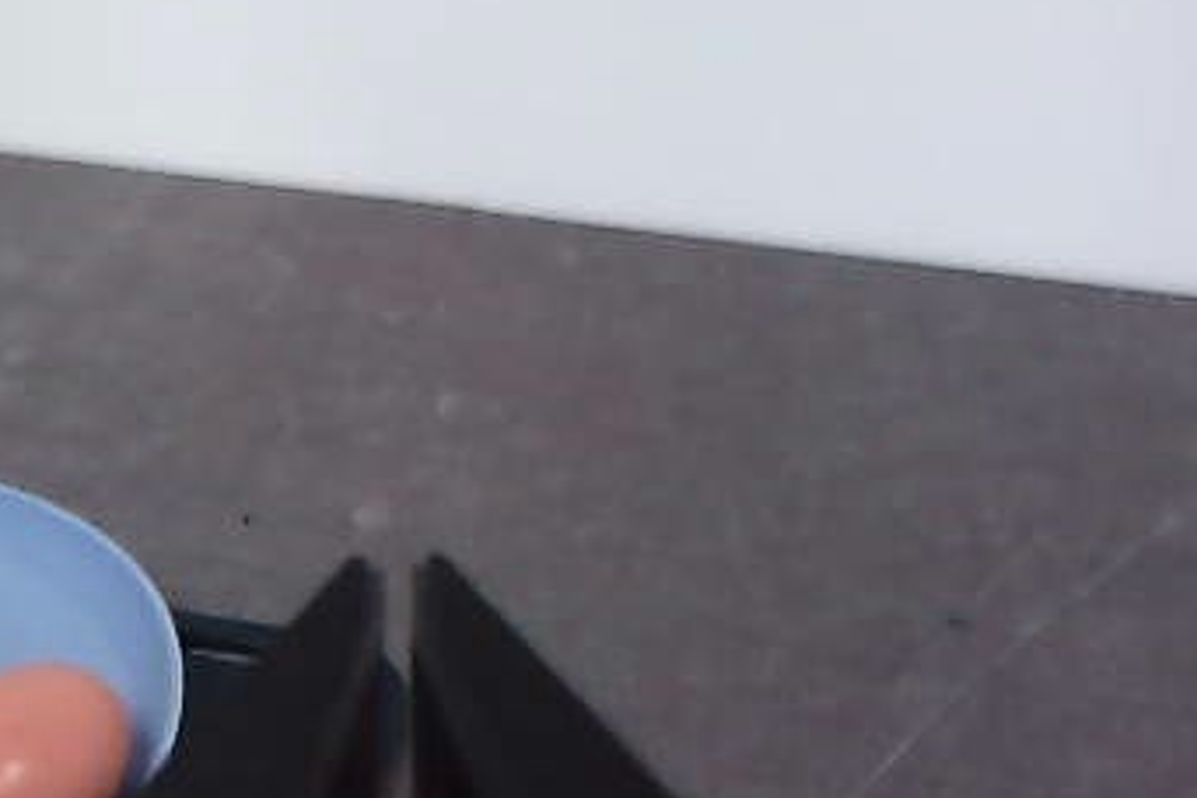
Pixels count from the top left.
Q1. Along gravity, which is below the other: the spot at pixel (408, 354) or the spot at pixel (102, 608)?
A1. the spot at pixel (408, 354)

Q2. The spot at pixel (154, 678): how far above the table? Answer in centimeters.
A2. 2.7 centimetres

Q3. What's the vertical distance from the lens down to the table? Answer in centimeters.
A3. 29.7 centimetres

